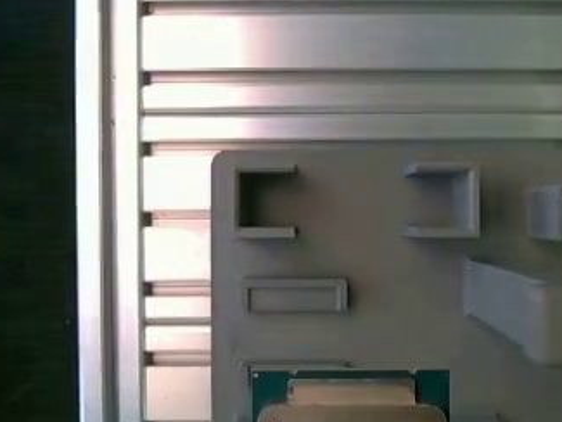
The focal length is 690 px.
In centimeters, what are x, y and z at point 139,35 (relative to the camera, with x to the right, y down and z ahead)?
(-8.0, -9.9, 39.1)

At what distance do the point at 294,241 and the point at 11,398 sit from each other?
3.333 feet

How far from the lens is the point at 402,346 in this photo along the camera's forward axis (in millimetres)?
380

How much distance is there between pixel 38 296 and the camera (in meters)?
1.22

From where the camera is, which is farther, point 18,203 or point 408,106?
point 18,203

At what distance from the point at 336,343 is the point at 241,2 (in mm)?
199

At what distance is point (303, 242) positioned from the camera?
38.1 cm

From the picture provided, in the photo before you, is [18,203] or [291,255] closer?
[291,255]

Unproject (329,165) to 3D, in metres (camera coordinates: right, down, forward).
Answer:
(0.027, -0.025, 0.382)

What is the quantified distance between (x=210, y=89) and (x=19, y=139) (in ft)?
3.06

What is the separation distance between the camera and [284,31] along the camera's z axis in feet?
1.27

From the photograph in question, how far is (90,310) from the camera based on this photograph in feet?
1.28

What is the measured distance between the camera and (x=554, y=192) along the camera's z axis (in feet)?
1.12

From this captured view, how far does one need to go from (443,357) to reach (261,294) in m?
0.11

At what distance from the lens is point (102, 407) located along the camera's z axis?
0.39 m

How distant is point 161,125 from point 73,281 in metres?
0.89

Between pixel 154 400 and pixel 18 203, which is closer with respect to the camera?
pixel 154 400

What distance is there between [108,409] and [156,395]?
2.9 cm

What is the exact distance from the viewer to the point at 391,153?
38.0cm

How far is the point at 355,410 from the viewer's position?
153 millimetres

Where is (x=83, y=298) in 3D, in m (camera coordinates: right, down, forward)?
(-0.111, 0.049, 0.390)
